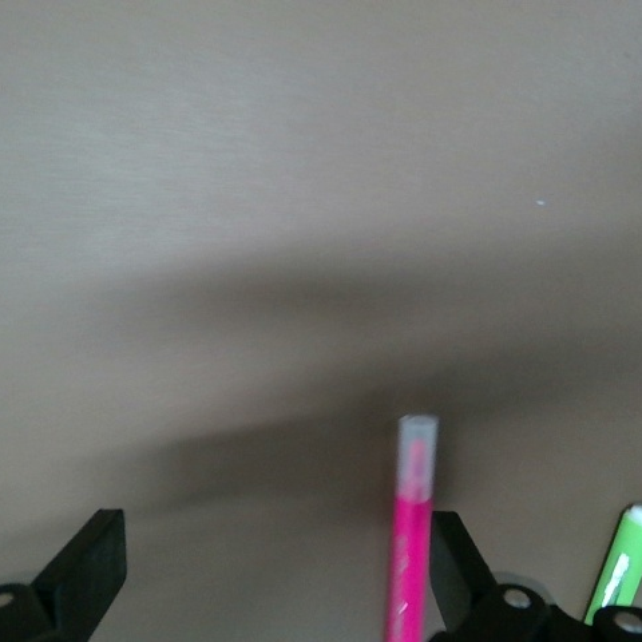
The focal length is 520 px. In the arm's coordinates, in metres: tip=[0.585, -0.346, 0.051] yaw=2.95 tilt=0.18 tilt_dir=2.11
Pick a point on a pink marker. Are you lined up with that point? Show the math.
Pink marker: at (419, 428)
Going straight down, the gripper lands at: (271, 447)
Offset right in the picture ~ 0.062 m
Offset up in the picture ~ 0.005 m
Picture right, in the arm's axes = (cos(yaw), sin(yaw)) = (cos(2.95), sin(2.95)) = (-0.982, 0.190)
Picture up, in the arm's axes = (-sin(yaw), cos(yaw)) = (-0.190, -0.982)
Move = offset right * picture right + offset up * picture up = 0.062 * (-0.982, 0.190) + 0.005 * (-0.190, -0.982) = (-0.062, 0.007) m
New position = tip + move = (0.585, -0.346) + (-0.062, 0.007) = (0.523, -0.339) m
Length of the move = sqrt((-0.062)**2 + 0.007**2) = 0.062 m
Lined up (within 0.02 m)? 0.062 >= 0.02, so no
